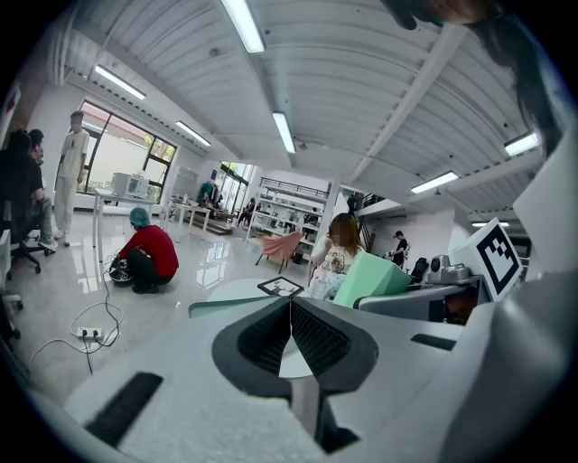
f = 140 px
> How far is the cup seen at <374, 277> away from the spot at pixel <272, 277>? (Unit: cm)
Estimated: 232.5 centimeters.
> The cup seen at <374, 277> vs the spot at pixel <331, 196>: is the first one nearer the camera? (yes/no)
yes
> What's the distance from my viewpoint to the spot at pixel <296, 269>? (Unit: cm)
305.9 centimeters, roughly.
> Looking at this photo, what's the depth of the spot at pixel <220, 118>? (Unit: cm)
It's 236.1 centimeters away.
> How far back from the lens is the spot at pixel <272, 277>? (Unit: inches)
89.6 inches from the camera.
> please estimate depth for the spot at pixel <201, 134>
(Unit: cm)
About 308.8 centimeters from the camera.
